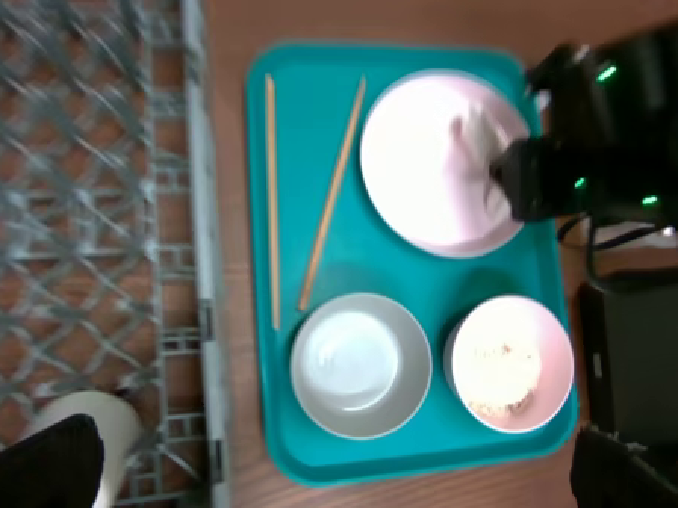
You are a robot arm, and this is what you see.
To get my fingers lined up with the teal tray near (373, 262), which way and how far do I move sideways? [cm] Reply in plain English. The TCP must translate sideways to align with the teal tray near (373, 262), by 3.2 cm right.
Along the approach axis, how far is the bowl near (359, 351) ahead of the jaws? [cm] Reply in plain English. The approach-axis offset between the TCP and the bowl near (359, 351) is 30.1 cm.
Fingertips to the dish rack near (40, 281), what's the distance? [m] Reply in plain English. From the fingertips, the distance to the dish rack near (40, 281) comes to 0.389 m.
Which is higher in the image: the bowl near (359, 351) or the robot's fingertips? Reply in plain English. In the image, the bowl near (359, 351) appears higher than the robot's fingertips.
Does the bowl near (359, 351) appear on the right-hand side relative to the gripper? yes
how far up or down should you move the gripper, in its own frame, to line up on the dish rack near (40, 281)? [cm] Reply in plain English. The gripper's vertical error to the dish rack near (40, 281), expressed in its own frame, is 11.3 cm down.
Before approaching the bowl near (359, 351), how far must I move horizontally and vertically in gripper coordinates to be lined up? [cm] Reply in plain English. The in-plane displacement from the gripper axis to the bowl near (359, 351) amounts to 1.9 cm right and 19.4 cm down.
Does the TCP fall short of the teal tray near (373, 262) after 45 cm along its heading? no
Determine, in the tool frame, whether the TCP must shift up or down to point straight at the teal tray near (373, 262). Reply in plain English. In the gripper frame, the vertical direction toward the teal tray near (373, 262) is down.
